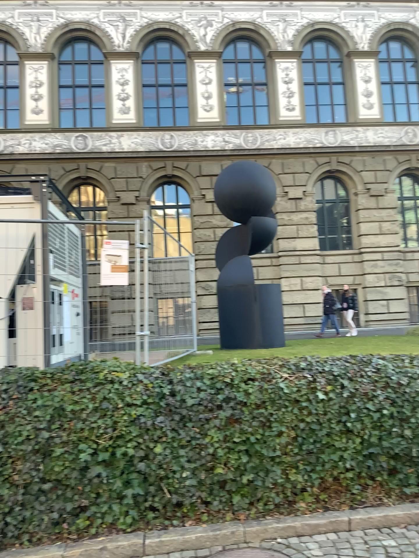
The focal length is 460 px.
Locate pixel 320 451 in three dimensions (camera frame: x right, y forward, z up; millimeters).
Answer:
(937, 3873, -1490)

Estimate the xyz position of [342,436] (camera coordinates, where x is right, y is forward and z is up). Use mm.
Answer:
(1127, 3900, -1372)

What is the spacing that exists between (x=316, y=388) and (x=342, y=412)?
0.96 feet

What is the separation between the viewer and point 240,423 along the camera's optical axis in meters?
3.84

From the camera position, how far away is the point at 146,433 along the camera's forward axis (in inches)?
149

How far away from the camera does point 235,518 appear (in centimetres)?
368

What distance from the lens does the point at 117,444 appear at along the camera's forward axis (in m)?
3.74

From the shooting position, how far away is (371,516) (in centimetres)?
363

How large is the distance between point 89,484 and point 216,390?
1.25m

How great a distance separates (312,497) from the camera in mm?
3852

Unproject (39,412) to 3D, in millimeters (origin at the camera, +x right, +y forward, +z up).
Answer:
(-1375, 3766, -1130)

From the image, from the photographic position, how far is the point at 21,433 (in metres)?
3.67

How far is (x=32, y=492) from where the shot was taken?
3637mm

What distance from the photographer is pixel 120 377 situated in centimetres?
398

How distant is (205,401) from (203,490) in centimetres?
71
